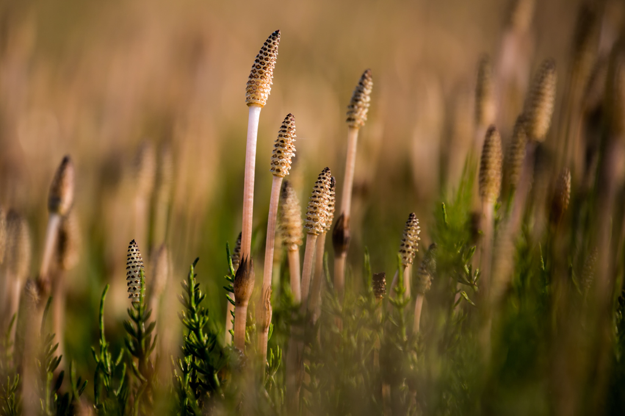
### What's the distance from my viewpoint to the slender upright stalk at (279, 175)?
I'd estimate 29.3 centimetres.

### Given pixel (438, 295) and pixel (18, 319), return the one farther from the camera.
Pixel (18, 319), it's more distant.

### Can you measure pixel (61, 240) to the slender upright stalk at (279, 175)?
Approximately 17.4 centimetres.

### What depth would a depth sensor at the camera report for pixel (61, 240)?
39.4 centimetres, roughly.

### How far off is pixel (57, 204) from whoever took this picture?
About 37.2 centimetres.

### what is distance between pixel (18, 319) and pixel (438, 295)
Roughly 23.9 centimetres.

